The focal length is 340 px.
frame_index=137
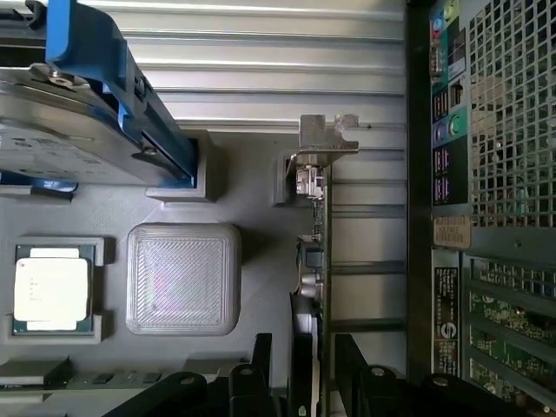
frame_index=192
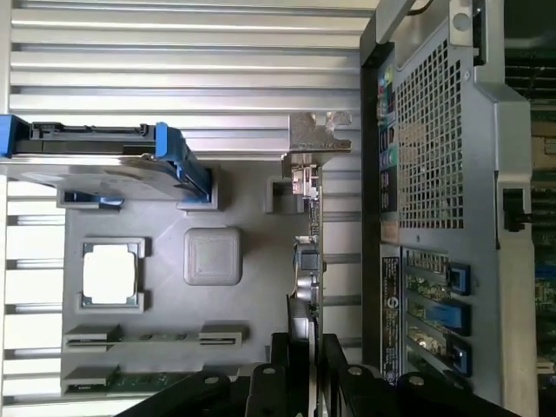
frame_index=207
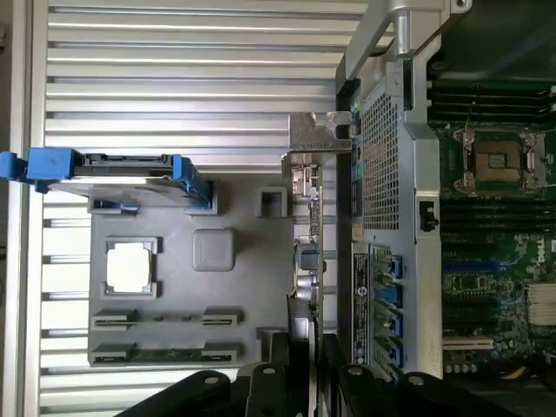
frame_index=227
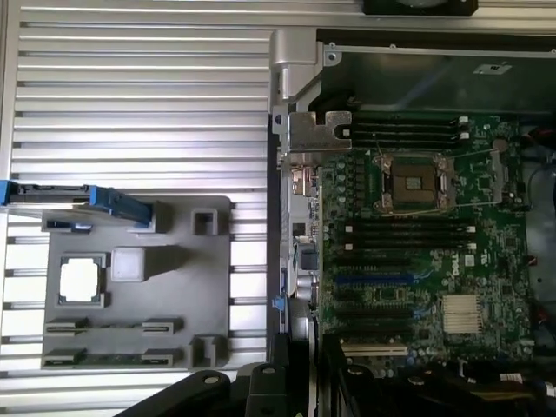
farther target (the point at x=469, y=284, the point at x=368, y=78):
the point at x=469, y=284
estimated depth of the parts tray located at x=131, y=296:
41.3 cm
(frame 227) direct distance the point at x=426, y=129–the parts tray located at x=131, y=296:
41.8 cm
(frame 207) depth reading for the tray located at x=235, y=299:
37.4 cm
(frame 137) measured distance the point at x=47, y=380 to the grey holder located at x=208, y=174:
15.1 cm
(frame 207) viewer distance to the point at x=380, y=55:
33.5 cm
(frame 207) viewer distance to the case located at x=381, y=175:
28.2 cm
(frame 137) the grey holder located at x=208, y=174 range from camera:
19.9 cm
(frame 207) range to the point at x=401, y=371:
23.5 cm
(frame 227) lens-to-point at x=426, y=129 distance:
42.7 cm
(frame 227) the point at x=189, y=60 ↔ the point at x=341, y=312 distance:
37.6 cm
